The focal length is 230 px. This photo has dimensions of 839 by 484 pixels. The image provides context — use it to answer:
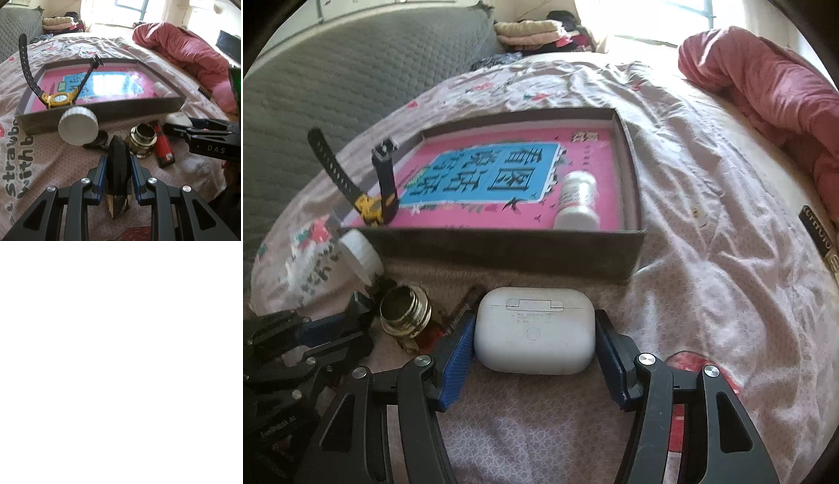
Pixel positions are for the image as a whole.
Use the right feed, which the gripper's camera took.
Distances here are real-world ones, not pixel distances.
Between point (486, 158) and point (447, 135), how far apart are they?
0.132 metres

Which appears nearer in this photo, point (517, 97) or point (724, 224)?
point (724, 224)

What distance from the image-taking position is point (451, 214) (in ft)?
0.593

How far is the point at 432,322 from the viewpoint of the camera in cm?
12.5

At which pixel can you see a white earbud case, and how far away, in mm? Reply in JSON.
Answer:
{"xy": [535, 331], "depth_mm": 97}

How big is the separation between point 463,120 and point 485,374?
32.6cm

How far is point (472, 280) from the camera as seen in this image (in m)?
0.146

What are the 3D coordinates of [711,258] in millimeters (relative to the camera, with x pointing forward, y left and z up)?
(139, -133, -2)

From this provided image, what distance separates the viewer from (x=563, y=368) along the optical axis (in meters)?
0.093

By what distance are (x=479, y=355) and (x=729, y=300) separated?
5.98 inches

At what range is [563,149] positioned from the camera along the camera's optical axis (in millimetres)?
227

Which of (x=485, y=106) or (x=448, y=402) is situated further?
(x=485, y=106)

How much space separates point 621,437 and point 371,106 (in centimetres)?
102.4

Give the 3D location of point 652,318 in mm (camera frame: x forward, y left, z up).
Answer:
(107, -61, -33)

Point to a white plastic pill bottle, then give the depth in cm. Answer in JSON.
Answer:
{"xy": [577, 201], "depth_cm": 12.6}

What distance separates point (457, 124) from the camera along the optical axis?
29.1 centimetres

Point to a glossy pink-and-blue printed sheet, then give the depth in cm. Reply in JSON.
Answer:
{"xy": [486, 179], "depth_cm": 20.8}

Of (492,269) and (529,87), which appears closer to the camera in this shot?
(492,269)

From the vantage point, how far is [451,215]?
18.0 cm

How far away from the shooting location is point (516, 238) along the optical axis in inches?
4.65
